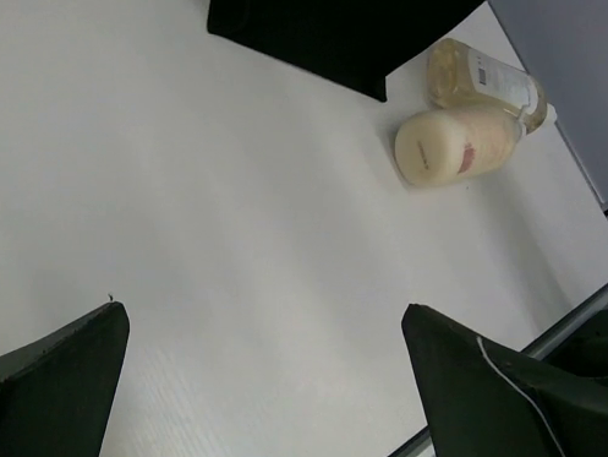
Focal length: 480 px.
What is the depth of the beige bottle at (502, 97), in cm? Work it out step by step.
Real size ≈ 16.0 cm
Endpoints: (429, 64), (544, 117)
Apparent size = √((544 - 429)² + (117 - 64)²) = 127 px
Depth = focal length · real size / apparent size = 480 · 16.0 / 127 = 60.5 cm
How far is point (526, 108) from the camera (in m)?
0.577
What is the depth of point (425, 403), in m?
0.132
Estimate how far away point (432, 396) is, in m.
0.125
